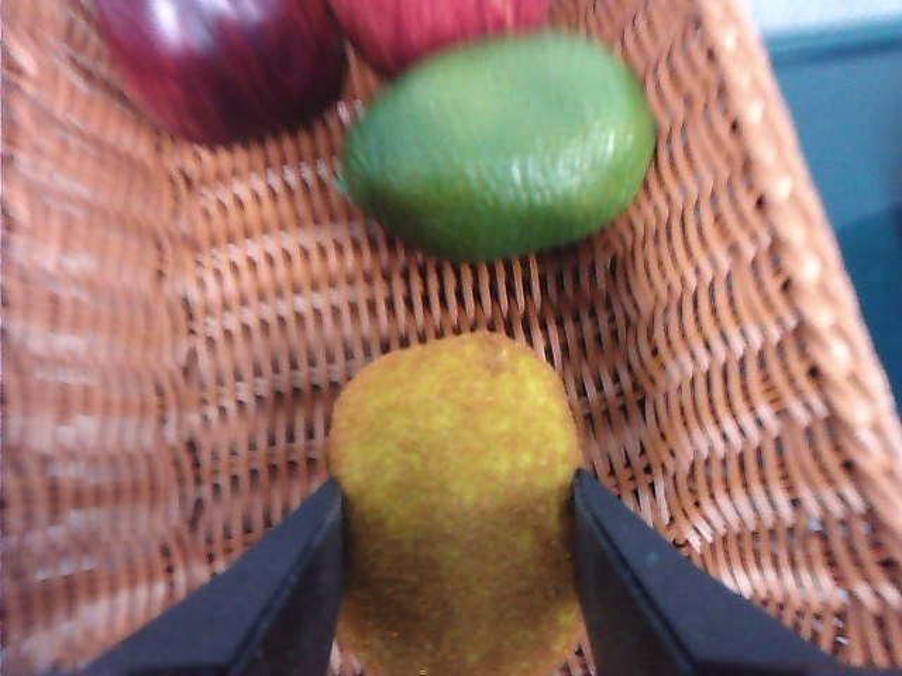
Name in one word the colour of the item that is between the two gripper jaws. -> Yellow
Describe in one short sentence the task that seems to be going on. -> The gripper seems to be picking up or putting down a yellow-brown item in a basket.
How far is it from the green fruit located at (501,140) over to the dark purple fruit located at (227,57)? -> about 7.3 centimeters
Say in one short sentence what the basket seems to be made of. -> The basket seems to be made of woven wicker.
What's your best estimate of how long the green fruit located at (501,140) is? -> about 8.4 centimeters
